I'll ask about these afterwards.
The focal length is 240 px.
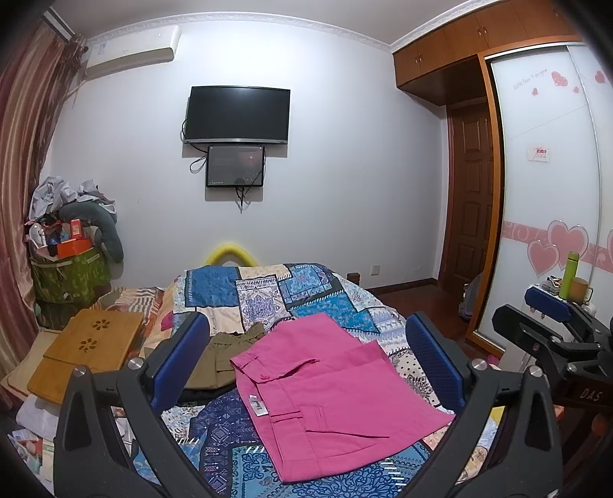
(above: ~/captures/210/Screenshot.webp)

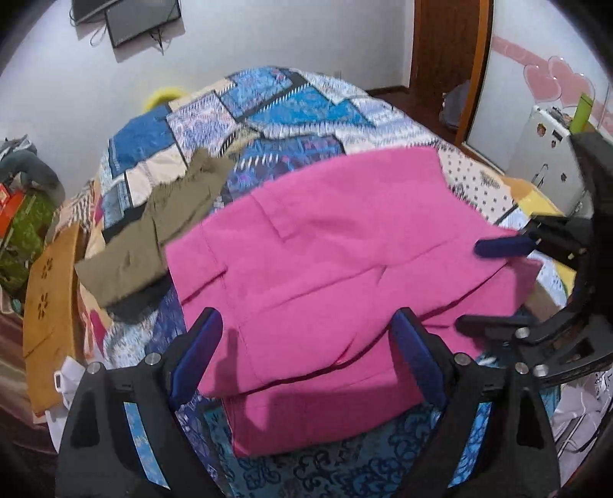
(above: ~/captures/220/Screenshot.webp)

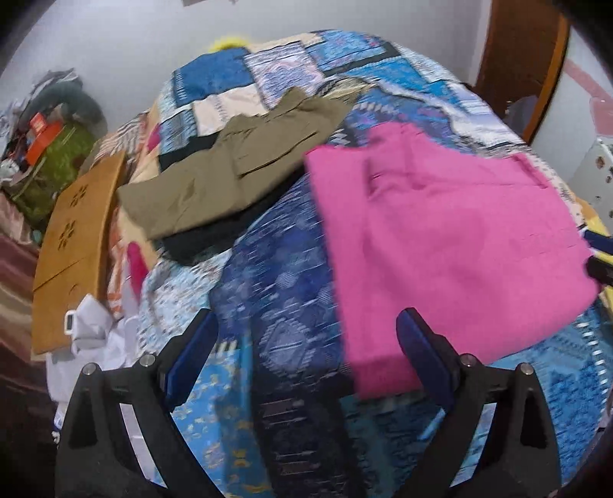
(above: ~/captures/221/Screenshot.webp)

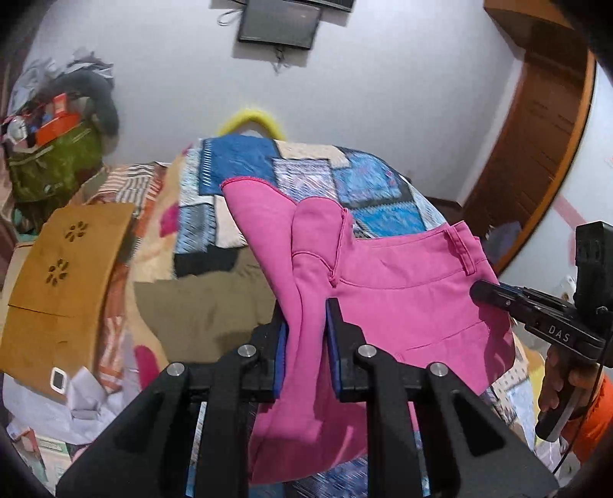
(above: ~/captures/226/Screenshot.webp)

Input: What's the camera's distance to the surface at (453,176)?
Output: Maybe 1.921 m.
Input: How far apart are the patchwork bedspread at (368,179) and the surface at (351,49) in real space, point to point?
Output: Estimated: 1.014 m.
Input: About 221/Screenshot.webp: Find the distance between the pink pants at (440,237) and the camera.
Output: Depth: 0.116 m.
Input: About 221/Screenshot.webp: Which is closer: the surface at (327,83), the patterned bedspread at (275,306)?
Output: The nearer one is the patterned bedspread at (275,306).
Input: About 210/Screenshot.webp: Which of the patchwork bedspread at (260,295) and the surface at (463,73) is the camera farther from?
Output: The surface at (463,73) is more distant.
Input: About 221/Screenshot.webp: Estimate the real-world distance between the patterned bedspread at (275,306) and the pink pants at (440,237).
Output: Just about 0.109 m.
